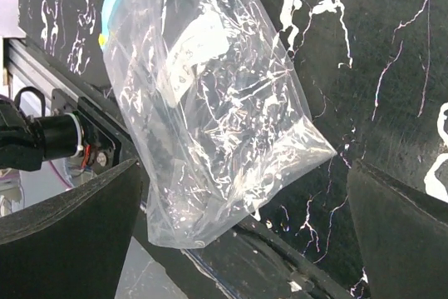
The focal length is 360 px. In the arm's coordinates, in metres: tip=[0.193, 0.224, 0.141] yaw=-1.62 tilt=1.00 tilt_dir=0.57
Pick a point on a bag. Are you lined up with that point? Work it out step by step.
Bag: at (228, 140)
Where the gripper would land if it went straight down: (371, 129)
Gap right in the picture ~ -0.121 m
Gap up in the picture ~ -0.020 m
Picture right, in the arm's axes = (cos(yaw), sin(yaw)) = (cos(-1.62), sin(-1.62)) = (-0.049, -0.999)
Picture up, in the arm's axes = (-sin(yaw), cos(yaw)) = (0.999, -0.049)
Move = gap right * picture right + gap up * picture up = -0.121 * (-0.049, -0.999) + (-0.020) * (0.999, -0.049) = (-0.014, 0.122) m
Target = tip + move = (0.193, 0.224) + (-0.014, 0.122) = (0.179, 0.346) m
Distance to move = sqrt((-0.014)**2 + 0.122**2) = 0.123 m
Lined up (within 0.02 m)? 0.123 >= 0.02, so no
